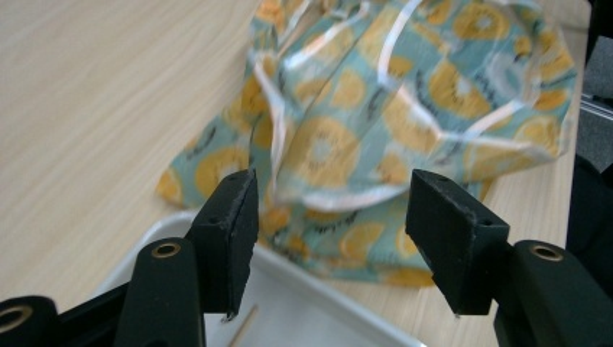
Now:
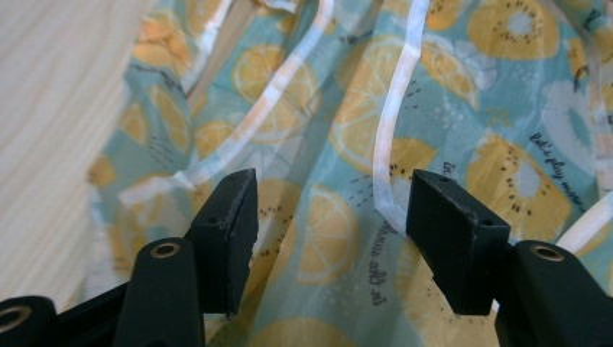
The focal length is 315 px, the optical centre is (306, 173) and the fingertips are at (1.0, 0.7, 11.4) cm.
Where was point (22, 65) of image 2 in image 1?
[180, 30]
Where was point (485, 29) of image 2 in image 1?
[462, 25]
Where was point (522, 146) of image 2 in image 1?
[470, 79]
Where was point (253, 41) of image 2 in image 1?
[318, 29]
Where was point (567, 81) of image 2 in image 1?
[509, 54]
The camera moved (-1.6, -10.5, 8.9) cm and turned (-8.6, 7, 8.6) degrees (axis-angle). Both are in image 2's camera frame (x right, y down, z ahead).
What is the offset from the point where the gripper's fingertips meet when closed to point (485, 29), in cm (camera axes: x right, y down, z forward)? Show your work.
Same point in image 1: (462, 25)
Lens distortion: small
Without the rotation = (462, 25) rotated by (8.6, -7, -8.6) degrees = (400, -49)
Parallax in x = 400 − 485 = -85 px
Pixels from centre = 400 − 306 = 94 px
Depth = (focal length × move right − pixels from centre × move ahead) / parallax = (315 × (-1.6) − 94 × 8.9) / (-85) = (-504 − 836.6) / (-85) = -1340.6 / (-85) = 15.8 cm
Right of the camera = (x − centre x) × depth / focal length = (485 − 306) × 15.8 / 315 = 9.0 cm
Down from the camera = (y − centre y) × depth / focal length = (29 − 173) × 15.8 / 315 = -7.2 cm
From the fingertips = (right, down, depth) − fingertips = (9.0, -7.2, 15.8) − (1.0, 0.7, 11.4) = (8.0, -7.9, 4.4) cm
Would the fingertips close on that exact spot? no
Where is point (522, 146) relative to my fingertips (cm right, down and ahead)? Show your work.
Same point in image 1: (470, 79)
Lens distortion: small
Without the rotation = (470, 79) rotated by (8.6, -7, -8.6) degrees = (413, 10)
Parallax in y = 10 − 146 = -136 px
Pixels from centre = 10 − 173 = -163 px
Depth = (focal length × move down − pixels from centre × move ahead) / parallax = (315 × (-10.5) − (-163) × 8.9) / (-136) = (-3307.5 − (-1450.7)) / (-136) = -1856.8 / (-136) = 13.7 cm
Right of the camera = (x − centre x) × depth / focal length = (522 − 306) × 13.7 / 315 = 9.4 cm
Down from the camera = (y − centre y) × depth / focal length = (146 − 173) × 13.7 / 315 = -1.2 cm
From the fingertips = (right, down, depth) − fingertips = (9.4, -1.2, 13.7) − (1.0, 0.7, 11.4) = (8.4, -1.9, 2.3) cm
Would the fingertips close on that exact spot? no
